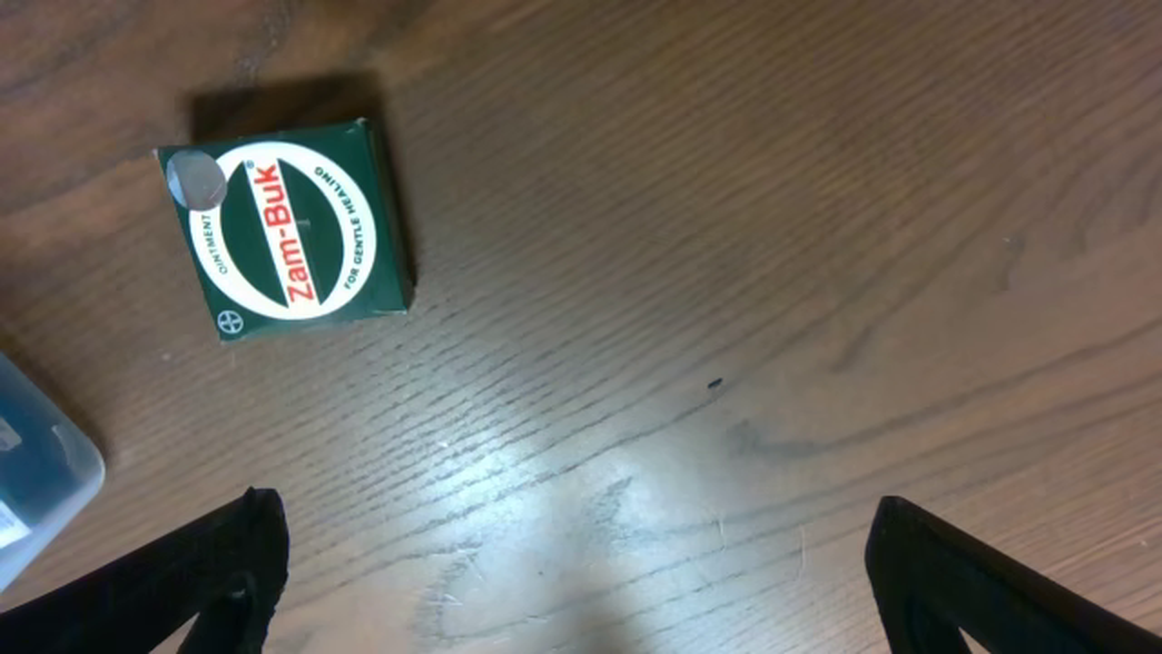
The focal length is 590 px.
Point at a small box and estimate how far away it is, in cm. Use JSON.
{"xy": [296, 246], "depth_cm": 18.3}
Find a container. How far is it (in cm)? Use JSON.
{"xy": [49, 460], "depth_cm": 20.6}
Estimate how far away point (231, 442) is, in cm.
23.1
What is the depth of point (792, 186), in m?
0.22
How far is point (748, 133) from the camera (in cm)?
21.6
